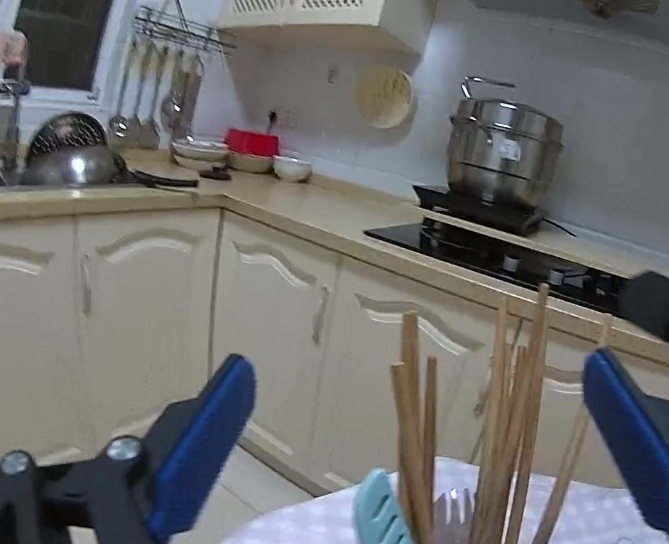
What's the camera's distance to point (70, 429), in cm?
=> 92 cm
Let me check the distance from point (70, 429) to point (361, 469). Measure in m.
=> 0.75 m
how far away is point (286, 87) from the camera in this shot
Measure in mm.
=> 1699 mm
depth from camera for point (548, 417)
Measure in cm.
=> 73 cm
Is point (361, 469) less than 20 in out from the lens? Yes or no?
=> no
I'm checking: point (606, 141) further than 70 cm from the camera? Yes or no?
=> yes
